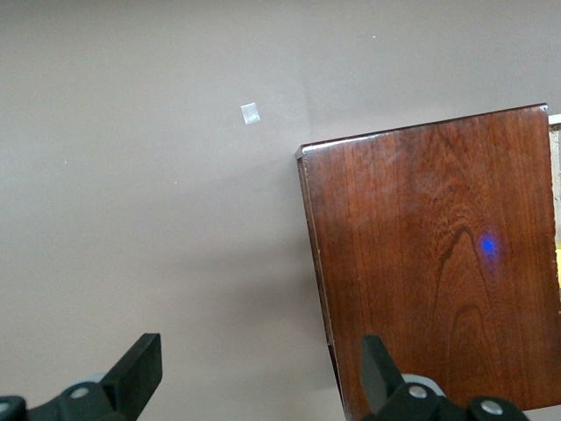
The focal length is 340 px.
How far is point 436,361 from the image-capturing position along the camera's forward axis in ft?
1.25

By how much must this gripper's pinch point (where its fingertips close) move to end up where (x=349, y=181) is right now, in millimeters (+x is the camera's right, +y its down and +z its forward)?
(79, -96, 188)

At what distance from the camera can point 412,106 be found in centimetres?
54.6

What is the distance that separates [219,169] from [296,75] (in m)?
0.19

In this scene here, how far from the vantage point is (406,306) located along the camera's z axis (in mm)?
371

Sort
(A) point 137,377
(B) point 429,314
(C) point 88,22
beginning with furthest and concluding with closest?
(C) point 88,22 → (B) point 429,314 → (A) point 137,377

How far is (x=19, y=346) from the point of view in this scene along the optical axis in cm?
59.6

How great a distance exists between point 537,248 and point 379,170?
0.638 feet

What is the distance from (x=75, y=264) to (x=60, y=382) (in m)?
0.22

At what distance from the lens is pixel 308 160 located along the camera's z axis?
35.0cm

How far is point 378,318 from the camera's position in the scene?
372 mm

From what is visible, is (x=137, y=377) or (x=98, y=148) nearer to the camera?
(x=137, y=377)

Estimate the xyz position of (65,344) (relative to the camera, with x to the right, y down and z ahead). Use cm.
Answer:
(-38.6, 23.0, 59.6)

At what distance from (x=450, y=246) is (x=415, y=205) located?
6.0 cm

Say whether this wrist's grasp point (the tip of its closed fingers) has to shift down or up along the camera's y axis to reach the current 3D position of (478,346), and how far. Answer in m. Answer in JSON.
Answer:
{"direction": "down", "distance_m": 0.087}

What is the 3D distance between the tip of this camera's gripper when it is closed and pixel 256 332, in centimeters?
45.6

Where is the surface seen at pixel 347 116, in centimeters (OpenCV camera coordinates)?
(10.4, -15.8, 54.8)

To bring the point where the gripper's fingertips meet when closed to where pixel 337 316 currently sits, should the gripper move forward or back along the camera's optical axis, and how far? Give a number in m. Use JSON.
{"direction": "forward", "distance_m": 0.207}

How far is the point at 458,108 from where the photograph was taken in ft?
1.79

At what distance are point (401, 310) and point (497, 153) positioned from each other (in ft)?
0.64

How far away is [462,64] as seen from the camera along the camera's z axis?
0.54m

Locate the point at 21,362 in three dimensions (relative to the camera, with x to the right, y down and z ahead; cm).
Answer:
(-46.5, 26.4, 60.0)

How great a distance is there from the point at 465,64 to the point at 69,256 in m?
0.73

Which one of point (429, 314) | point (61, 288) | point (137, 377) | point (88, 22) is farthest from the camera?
point (61, 288)

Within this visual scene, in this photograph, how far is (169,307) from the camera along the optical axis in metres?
0.59

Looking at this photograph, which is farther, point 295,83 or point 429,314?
point 295,83
